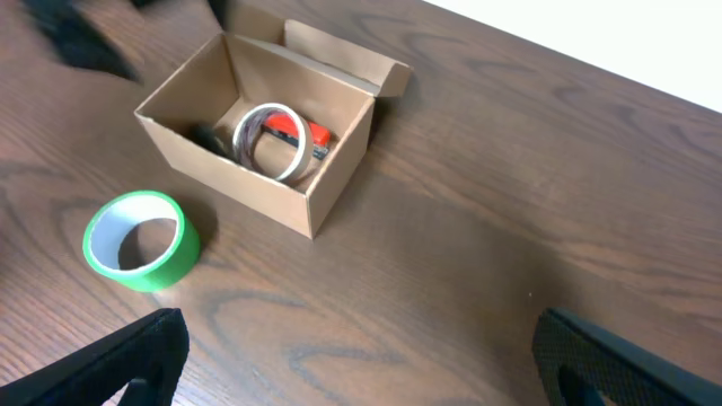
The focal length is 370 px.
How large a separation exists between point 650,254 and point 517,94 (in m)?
0.264

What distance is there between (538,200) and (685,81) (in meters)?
0.321

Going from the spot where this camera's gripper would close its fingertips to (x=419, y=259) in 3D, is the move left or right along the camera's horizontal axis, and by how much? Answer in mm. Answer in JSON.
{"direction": "right", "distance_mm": 67}

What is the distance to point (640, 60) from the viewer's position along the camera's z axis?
53.5 cm

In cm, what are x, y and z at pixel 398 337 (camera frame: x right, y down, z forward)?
(4.0, 13.4, 35.9)

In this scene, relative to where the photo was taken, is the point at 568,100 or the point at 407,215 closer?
the point at 407,215

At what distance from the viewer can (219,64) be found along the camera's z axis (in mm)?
417

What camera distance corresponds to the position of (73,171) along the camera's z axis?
418 mm

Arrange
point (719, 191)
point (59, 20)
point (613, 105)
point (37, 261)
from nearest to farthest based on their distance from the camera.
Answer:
point (59, 20), point (37, 261), point (719, 191), point (613, 105)

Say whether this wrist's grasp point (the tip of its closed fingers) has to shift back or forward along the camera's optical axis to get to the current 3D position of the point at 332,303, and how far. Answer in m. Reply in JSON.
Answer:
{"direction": "forward", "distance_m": 0.275}

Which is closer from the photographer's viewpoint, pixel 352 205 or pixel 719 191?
pixel 352 205

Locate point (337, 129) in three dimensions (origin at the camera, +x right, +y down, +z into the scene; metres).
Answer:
(-0.024, -0.088, 0.445)

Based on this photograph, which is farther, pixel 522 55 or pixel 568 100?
pixel 522 55

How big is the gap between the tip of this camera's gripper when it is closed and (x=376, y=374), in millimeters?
279

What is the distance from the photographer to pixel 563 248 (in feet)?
1.364

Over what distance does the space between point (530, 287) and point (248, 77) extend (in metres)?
0.404

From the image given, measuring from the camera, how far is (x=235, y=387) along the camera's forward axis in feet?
1.079

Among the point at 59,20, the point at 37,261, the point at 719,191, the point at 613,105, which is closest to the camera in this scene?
the point at 59,20

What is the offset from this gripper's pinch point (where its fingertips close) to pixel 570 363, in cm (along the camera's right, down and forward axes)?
(4.7, 0.1, -1.5)

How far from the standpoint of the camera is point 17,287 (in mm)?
357

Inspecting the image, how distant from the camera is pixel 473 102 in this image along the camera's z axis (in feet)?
1.679

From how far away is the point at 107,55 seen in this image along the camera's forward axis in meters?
0.219

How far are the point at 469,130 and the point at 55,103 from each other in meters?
0.535

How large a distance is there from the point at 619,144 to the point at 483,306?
314 mm

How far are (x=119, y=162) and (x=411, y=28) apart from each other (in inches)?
17.92

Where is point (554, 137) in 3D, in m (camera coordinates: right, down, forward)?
(0.266, -0.087, 0.492)

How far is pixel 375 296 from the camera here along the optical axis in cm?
37.6
